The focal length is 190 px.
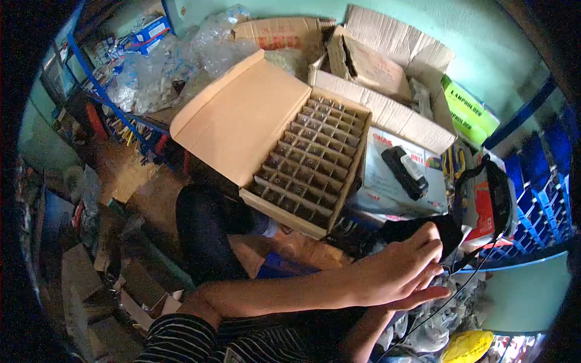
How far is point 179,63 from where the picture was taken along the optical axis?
1.322ft

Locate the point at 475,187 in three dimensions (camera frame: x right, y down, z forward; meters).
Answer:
(0.494, 0.003, 0.349)

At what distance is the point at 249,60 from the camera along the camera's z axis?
28.3 cm

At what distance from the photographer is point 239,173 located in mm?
259

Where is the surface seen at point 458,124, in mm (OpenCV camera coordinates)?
(496, -193, 400)

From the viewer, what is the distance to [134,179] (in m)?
1.17

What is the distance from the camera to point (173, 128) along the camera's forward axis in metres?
0.21

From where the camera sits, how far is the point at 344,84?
31.7 centimetres

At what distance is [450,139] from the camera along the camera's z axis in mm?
292

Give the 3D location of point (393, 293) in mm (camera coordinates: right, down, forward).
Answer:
(110, 126, 172)

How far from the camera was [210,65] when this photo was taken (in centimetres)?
35.7

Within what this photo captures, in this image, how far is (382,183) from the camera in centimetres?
29.5
